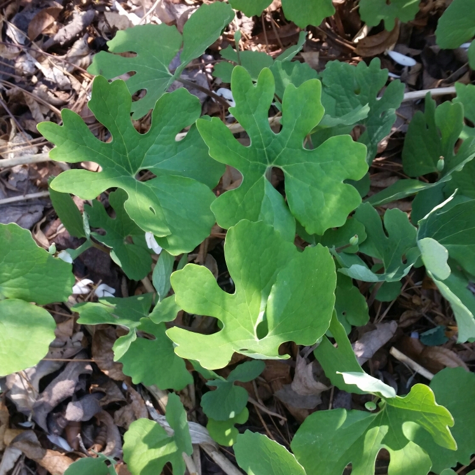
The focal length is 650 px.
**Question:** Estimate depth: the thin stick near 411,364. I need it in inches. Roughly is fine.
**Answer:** ~16 inches

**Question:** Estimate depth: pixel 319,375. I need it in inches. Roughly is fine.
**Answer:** ~16 inches

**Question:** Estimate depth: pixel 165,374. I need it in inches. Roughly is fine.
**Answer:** ~15 inches

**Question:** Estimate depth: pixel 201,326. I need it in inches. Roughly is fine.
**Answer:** ~17 inches

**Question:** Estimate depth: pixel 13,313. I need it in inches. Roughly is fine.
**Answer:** ~15 inches

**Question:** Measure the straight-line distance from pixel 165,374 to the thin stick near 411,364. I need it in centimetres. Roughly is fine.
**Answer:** ~16 centimetres

